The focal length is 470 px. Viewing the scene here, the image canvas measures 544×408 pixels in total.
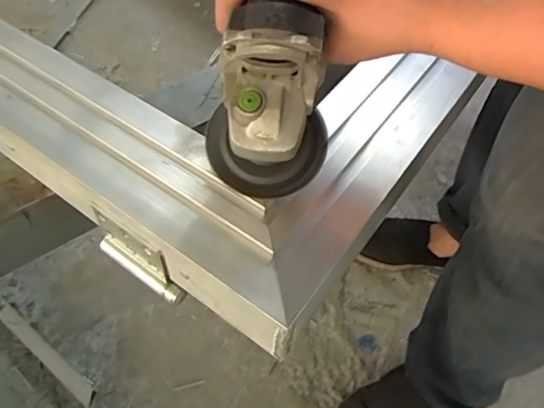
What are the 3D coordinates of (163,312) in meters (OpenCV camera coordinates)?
(-0.196, 0.195, 0.845)

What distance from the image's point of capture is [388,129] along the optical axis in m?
0.427

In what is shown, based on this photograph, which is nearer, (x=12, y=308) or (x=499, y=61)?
(x=499, y=61)

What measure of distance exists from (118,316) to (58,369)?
130 mm

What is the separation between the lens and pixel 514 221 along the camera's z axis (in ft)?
1.181

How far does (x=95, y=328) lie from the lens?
825mm

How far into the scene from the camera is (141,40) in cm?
130.0

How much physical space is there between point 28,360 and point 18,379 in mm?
33

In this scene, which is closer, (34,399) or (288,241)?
(288,241)

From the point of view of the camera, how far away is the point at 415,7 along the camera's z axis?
30.7cm

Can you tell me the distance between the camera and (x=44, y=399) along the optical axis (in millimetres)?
756

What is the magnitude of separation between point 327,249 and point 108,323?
613 millimetres

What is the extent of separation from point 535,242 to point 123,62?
1.146 m

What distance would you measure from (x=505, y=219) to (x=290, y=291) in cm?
17.2

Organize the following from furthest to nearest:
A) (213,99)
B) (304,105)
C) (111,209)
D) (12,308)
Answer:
1. (12,308)
2. (213,99)
3. (111,209)
4. (304,105)

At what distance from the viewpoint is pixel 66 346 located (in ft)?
2.635

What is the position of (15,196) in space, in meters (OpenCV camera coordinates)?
(-0.252, -0.007, 0.451)

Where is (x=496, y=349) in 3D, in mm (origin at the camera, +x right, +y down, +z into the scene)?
(219, 142, 479)

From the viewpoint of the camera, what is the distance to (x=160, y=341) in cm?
81.8

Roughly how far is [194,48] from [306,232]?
3.378 feet

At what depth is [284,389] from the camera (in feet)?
2.533

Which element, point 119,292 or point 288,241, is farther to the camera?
point 119,292

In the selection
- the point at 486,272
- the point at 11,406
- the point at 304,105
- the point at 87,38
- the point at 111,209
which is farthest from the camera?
the point at 87,38
